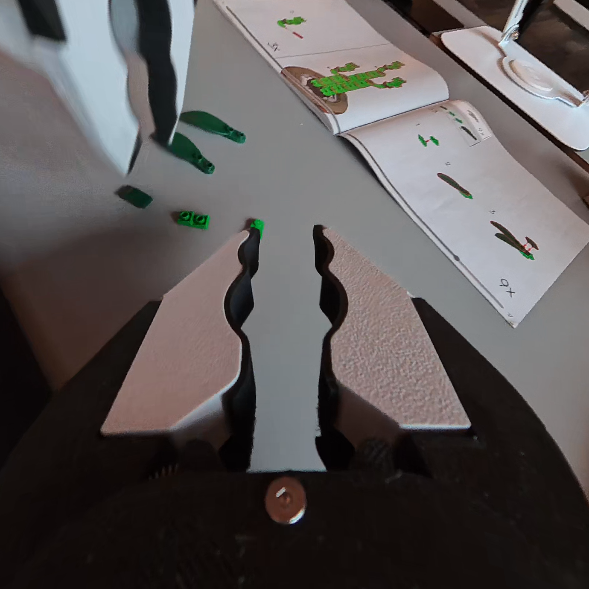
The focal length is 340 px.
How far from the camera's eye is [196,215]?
200mm

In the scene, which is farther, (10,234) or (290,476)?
(10,234)

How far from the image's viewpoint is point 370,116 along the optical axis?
289mm

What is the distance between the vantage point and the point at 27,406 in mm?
127

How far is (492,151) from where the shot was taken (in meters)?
0.325

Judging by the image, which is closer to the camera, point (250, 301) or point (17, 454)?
point (17, 454)

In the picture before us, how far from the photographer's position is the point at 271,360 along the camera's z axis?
177 mm

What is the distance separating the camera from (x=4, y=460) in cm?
11.6

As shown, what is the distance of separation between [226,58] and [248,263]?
0.811 ft

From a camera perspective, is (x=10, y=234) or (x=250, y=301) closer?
(x=250, y=301)

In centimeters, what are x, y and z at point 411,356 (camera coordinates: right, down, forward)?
(2.6, 1.3, 8.0)

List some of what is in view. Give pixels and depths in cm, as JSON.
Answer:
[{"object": "open instruction booklet", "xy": [392, 134], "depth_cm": 27.9}, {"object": "leaves", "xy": [191, 154], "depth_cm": 21.2}, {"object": "plate", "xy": [194, 218], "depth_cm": 19.6}]

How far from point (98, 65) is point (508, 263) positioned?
0.282 meters

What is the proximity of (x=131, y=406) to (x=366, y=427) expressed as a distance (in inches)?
1.83

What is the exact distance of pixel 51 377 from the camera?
14.7 cm

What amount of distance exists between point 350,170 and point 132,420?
0.773ft

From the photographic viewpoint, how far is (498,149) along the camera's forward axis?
1.085ft

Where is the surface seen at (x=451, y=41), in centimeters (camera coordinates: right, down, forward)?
(20.3, -32.8, 41.5)
